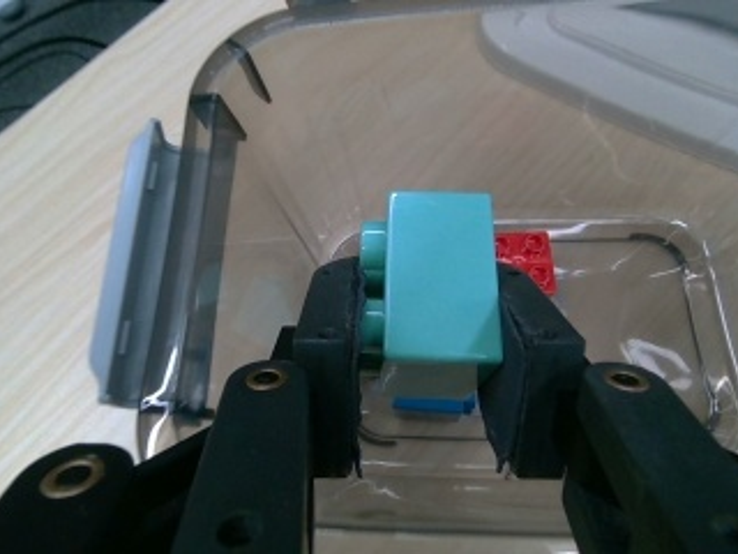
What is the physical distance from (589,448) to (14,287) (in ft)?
1.05

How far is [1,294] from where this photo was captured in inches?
11.38

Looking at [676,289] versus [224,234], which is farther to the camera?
[676,289]

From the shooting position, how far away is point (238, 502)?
0.171 feet

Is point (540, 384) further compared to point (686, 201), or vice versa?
point (686, 201)

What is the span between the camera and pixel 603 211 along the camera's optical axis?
26.7 cm

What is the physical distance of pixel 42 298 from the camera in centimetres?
28.5

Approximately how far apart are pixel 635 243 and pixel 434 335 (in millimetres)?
212

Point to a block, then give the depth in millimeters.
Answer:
(439, 278), 95 millimeters

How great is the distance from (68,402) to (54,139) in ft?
0.57

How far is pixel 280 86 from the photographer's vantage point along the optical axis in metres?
0.18

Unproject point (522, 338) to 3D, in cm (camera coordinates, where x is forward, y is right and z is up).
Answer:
(8.0, 2.5, -1.0)

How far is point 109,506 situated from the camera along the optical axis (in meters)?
0.05

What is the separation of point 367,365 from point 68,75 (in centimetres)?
140.3

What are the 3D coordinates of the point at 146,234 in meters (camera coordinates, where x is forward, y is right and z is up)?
(0.154, -0.068, 0.013)

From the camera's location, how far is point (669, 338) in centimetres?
24.0

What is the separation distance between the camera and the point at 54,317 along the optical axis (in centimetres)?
28.0

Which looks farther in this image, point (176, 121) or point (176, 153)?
point (176, 121)
